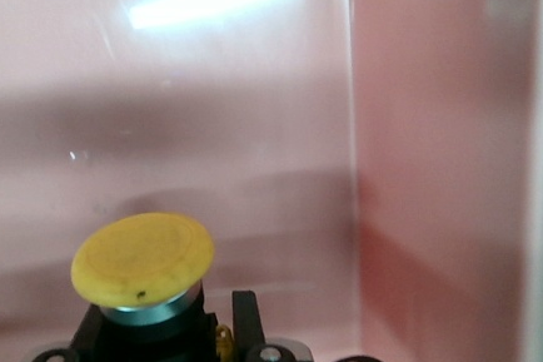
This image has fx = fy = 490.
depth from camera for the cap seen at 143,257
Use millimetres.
roughly 136 millimetres

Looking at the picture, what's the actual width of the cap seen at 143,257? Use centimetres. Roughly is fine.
roughly 4 centimetres

